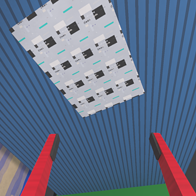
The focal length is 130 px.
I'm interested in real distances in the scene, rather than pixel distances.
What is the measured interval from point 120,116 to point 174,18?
29.6cm

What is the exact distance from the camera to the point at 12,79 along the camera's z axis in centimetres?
35.0

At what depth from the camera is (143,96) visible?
39.5cm

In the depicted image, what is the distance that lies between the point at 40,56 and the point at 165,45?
293 millimetres

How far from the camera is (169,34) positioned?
292 millimetres

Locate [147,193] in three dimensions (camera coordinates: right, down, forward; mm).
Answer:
(287, 553, 767)

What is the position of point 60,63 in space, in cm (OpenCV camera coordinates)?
(-9.2, -8.4, 32.6)

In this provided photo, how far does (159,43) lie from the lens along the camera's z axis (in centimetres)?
30.4

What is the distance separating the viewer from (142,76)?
35.4cm

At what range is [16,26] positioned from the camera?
0.276m

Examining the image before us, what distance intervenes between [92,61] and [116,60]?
0.058m

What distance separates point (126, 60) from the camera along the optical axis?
0.326 metres

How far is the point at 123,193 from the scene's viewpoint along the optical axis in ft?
2.595

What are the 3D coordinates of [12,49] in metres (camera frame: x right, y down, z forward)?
(-0.193, -0.110, 0.304)

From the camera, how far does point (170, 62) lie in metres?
0.331
